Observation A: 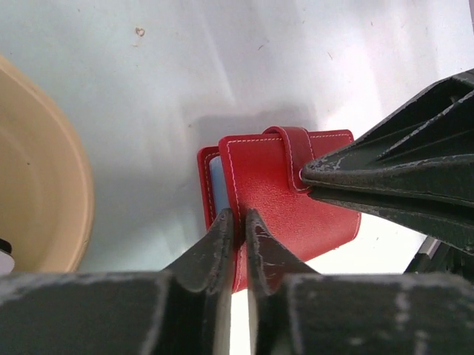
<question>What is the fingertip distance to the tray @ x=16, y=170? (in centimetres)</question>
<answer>8.9 centimeters</answer>
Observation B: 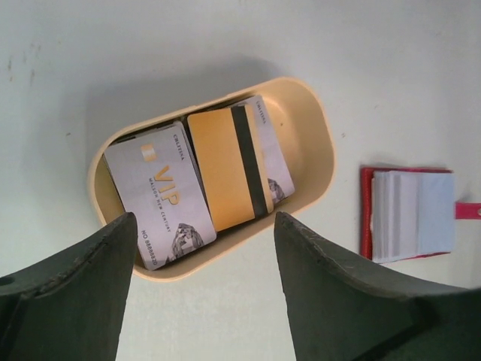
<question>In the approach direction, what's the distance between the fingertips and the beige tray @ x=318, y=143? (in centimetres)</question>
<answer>11.7 centimeters</answer>
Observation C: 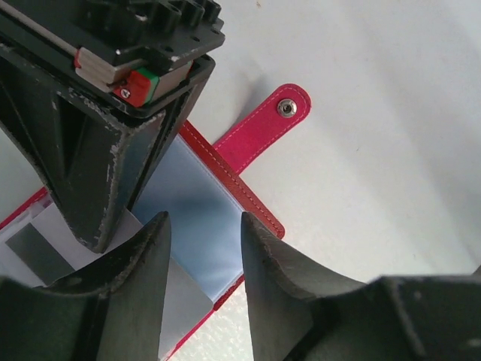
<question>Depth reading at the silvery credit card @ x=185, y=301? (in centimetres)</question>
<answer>15.4 centimeters</answer>
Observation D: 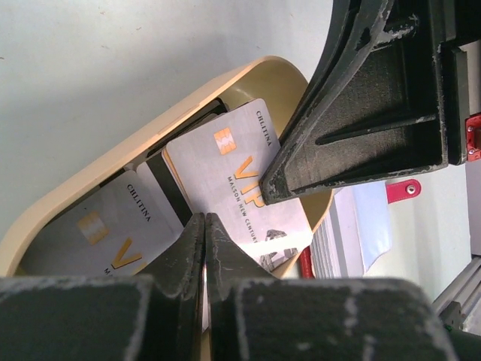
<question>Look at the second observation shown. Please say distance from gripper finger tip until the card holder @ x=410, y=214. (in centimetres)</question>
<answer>30.1 centimeters</answer>
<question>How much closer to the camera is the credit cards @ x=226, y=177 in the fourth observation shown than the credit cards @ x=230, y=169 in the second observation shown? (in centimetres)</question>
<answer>8.0 centimeters</answer>
